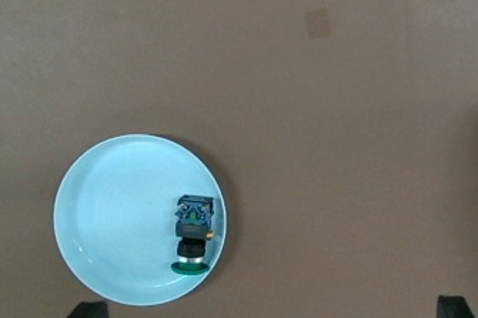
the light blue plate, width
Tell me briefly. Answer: About 7.2 inches.
